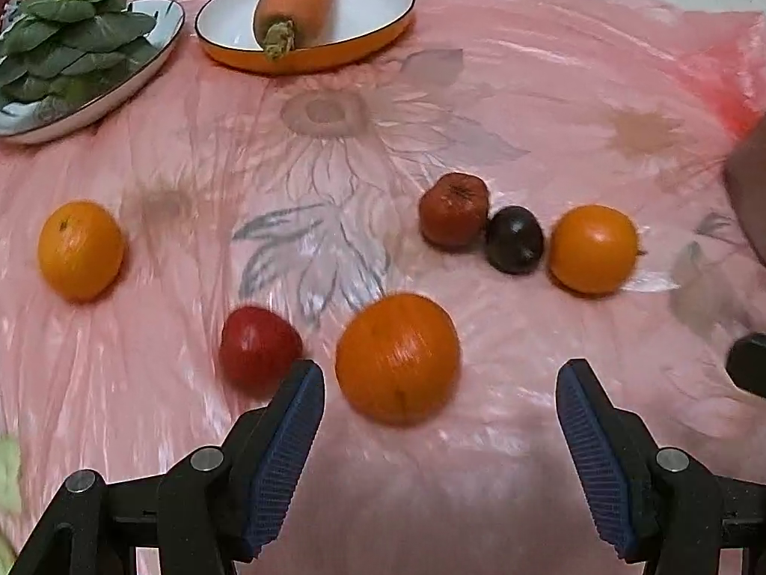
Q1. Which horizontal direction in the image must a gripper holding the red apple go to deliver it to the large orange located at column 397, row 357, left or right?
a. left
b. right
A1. b

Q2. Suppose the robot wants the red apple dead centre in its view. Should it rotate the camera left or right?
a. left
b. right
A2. a

